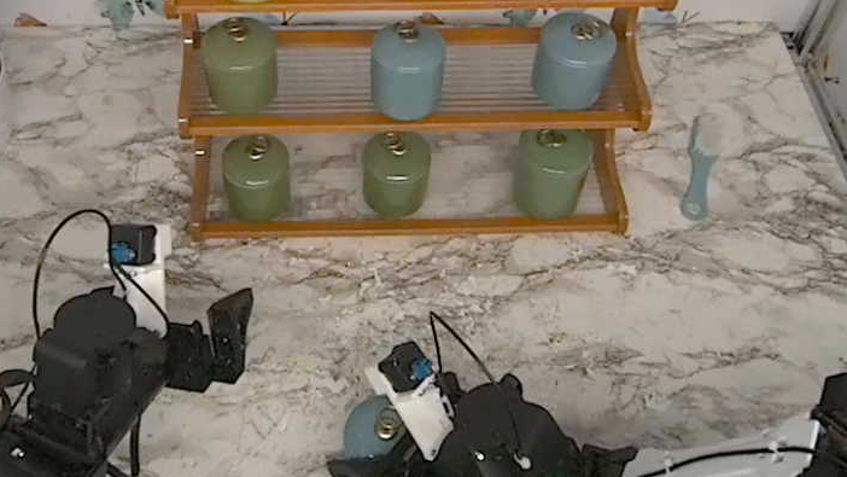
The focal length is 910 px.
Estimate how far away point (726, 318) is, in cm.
97.6
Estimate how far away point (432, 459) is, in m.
0.76
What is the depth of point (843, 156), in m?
1.18
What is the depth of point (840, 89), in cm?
123.1
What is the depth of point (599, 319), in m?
0.98
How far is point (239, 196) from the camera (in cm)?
100.4
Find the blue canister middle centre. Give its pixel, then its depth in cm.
(408, 56), 91.4 cm
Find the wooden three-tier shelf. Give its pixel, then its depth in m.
(362, 82), 0.938 m
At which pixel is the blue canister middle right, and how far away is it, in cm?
(572, 57), 91.6 cm
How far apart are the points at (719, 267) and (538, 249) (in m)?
0.20
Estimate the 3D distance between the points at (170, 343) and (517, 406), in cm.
27.8
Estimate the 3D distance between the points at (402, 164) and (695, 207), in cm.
35.9
